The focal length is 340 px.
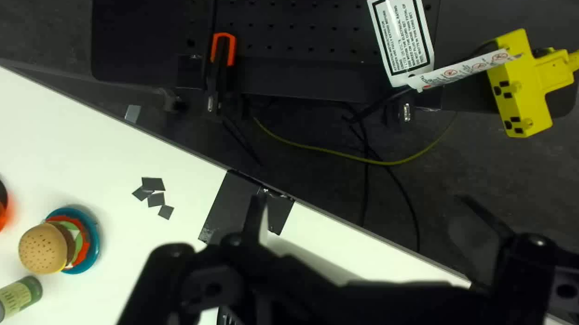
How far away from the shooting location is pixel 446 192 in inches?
50.12

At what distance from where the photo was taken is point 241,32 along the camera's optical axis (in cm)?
43.3

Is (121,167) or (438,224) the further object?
(438,224)

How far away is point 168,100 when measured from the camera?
1271mm

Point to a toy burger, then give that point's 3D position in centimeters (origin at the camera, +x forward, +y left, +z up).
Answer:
[43,249], at (44.6, 32.0, -11.4)

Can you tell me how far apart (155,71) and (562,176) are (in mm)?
1417

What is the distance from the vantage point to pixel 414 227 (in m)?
1.299

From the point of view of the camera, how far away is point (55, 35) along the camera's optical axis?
4.552ft

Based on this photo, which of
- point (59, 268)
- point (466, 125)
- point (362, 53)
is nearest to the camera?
point (362, 53)

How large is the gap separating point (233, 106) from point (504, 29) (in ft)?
1.115

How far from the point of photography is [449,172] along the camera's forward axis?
126.4 centimetres

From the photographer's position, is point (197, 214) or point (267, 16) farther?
point (197, 214)

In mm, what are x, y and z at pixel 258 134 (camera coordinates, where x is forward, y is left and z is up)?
(1331, 120, 109)

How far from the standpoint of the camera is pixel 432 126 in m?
1.246

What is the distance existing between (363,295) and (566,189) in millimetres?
1517

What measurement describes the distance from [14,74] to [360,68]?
0.499 m

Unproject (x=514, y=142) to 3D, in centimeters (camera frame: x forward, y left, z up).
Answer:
(124.3, -82.0, 7.1)

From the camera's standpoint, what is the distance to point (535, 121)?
384mm
